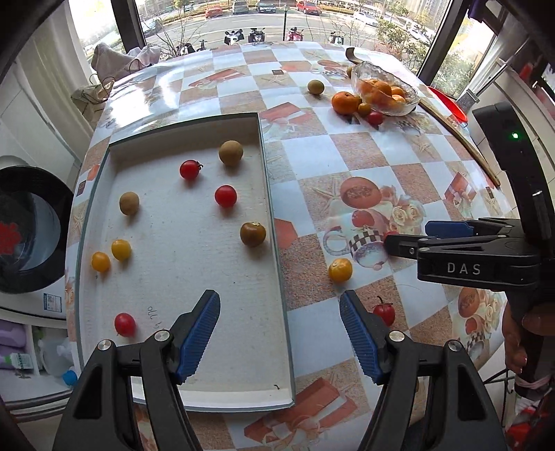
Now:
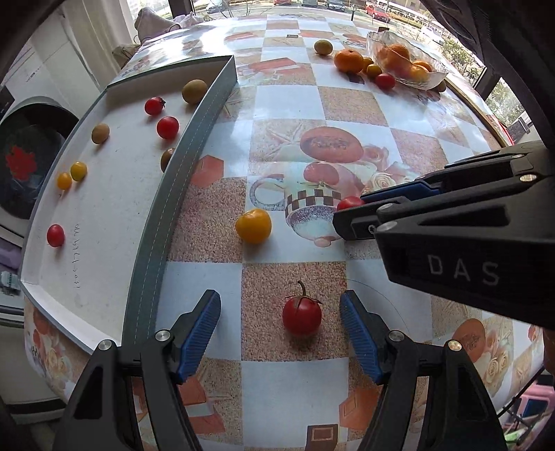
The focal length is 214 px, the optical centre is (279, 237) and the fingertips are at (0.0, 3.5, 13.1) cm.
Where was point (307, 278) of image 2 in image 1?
[375, 292]
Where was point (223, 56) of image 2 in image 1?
[247, 112]
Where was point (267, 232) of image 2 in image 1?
[351, 273]
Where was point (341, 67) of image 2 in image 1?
[339, 110]
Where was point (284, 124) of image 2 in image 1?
[323, 180]
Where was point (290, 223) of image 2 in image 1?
[356, 260]
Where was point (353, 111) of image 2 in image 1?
[363, 157]
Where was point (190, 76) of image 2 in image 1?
[212, 133]
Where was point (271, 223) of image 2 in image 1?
[352, 266]
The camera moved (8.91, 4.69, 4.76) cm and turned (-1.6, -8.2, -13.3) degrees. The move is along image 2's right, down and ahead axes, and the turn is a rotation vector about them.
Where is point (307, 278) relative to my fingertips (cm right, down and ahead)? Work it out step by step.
Match in image 1: (375, 292)
Lens distortion: too large to triangulate
Estimated depth ≈ 13.0 cm
Right of the camera = (x − centre x) × depth / focal length = (307 − 279) × 13.0 / 214 = 1.7 cm
Down from the camera = (y − centre y) × depth / focal length = (278 − 237) × 13.0 / 214 = 2.5 cm
Offset = (right, down, depth) − fingertips = (1.7, 2.5, 13.0) − (0.0, 3.5, 13.1) = (1.7, -1.0, -0.1) cm
Is that point where the fingertips would close? yes
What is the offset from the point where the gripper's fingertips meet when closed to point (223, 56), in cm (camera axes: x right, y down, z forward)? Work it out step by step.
Match in image 1: (247, 112)
Lens distortion: too large to triangulate
Estimated depth ≈ 16.5 cm
Right of the camera ≈ -6.1 cm
Down from the camera ≈ -19.7 cm
Offset = (right, down, depth) − fingertips = (-6.1, -19.7, 16.5) − (0.0, 3.5, 13.1) = (-6.1, -23.2, 3.4) cm
Is that point where the fingertips would close? no
